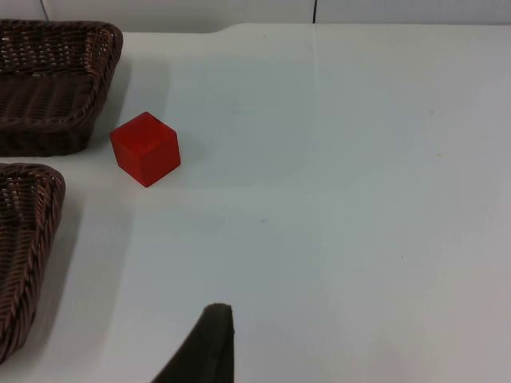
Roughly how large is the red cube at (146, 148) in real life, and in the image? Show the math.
True size ≈ 6.7 cm
Edges: (130, 120), (163, 176)
Size in pixels = √((163 - 130)² + (176 - 120)²) = 65 px
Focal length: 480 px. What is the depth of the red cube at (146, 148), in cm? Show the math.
Distance from the camera = focal length · true size / size in pixels = 480 · 6.7 / 65 = 49.5 cm
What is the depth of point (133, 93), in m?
0.619
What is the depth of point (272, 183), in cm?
52.1
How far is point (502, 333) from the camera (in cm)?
41.0
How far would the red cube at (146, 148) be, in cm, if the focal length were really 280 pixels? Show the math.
Distance from the camera = focal length · true size / size in pixels = 280 · 6.7 / 65 = 28.9 cm
